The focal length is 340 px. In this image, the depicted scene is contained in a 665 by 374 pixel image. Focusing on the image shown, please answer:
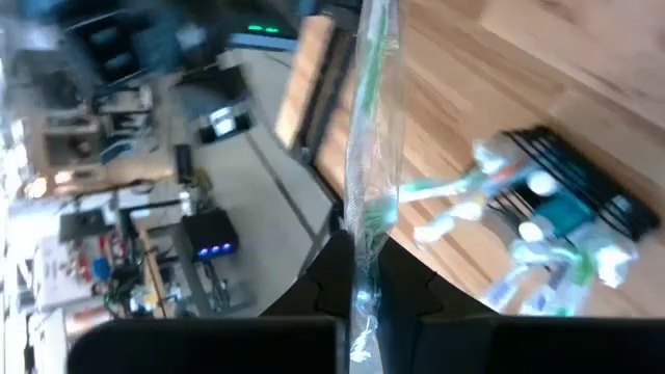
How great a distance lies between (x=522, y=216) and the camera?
356mm

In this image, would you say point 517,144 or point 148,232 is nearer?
point 517,144

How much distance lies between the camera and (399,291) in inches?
2.73

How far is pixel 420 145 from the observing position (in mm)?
549

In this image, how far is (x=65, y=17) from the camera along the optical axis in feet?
0.714

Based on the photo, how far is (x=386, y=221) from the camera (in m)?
0.101

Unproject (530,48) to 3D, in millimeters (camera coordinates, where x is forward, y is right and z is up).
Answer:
(396, 233, 169)

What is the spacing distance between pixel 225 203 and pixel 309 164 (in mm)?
3508

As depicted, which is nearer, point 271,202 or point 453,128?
point 453,128

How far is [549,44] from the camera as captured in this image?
380 millimetres

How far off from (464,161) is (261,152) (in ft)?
9.009

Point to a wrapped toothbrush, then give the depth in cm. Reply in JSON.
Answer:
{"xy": [371, 156], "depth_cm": 10.7}

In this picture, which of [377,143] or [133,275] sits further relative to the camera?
[133,275]

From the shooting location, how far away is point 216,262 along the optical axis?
13.700 ft

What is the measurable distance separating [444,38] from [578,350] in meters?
0.524

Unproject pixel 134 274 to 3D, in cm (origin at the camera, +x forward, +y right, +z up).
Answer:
(401.5, -240.4, -101.8)

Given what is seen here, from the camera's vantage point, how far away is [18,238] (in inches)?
140.65

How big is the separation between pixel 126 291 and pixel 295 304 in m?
4.722
